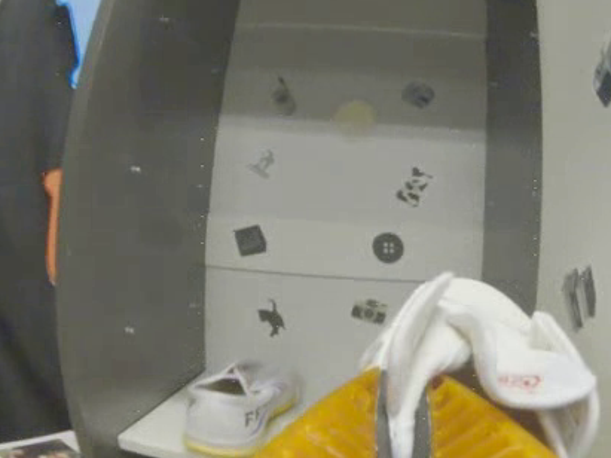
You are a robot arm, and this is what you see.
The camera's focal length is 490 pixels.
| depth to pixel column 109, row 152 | 14.7 in. |
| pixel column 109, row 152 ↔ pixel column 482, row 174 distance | 17.2 in. |
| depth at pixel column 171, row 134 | 19.2 in. |
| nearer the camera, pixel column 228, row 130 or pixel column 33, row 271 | Pixel column 228, row 130. |
